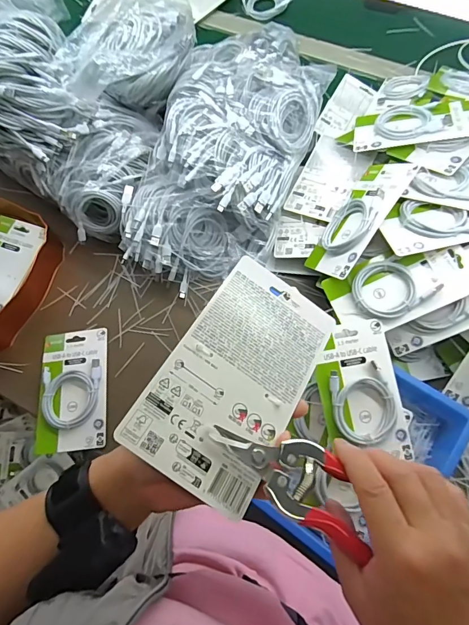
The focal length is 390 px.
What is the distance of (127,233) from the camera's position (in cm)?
58.3

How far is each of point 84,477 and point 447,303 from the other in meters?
0.46

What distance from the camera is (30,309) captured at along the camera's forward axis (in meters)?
0.65

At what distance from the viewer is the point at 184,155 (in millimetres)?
582

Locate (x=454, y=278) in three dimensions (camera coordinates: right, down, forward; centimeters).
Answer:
(28.2, -4.4, 49.8)

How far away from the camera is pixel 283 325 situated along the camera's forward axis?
319mm

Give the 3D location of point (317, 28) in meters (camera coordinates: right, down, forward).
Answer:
(0.183, -0.623, 0.855)

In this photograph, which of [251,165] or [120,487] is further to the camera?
[251,165]

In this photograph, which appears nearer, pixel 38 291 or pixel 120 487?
pixel 120 487

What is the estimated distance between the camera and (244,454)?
258 mm

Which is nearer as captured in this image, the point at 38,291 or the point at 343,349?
the point at 343,349

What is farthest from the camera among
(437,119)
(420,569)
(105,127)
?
(105,127)

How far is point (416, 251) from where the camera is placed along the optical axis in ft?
1.63

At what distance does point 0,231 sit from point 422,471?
68.2 cm

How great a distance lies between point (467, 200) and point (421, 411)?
11.40 inches

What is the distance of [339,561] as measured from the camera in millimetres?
244

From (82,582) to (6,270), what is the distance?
20.42 inches

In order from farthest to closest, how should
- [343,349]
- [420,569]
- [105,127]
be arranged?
[105,127], [343,349], [420,569]

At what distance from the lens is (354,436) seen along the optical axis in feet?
1.55

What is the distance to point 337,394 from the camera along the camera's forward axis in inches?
18.78

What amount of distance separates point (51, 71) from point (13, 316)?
0.38m

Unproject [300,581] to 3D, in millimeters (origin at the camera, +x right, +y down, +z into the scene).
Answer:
(60, 242, 350)

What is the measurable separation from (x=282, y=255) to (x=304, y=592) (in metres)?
0.43
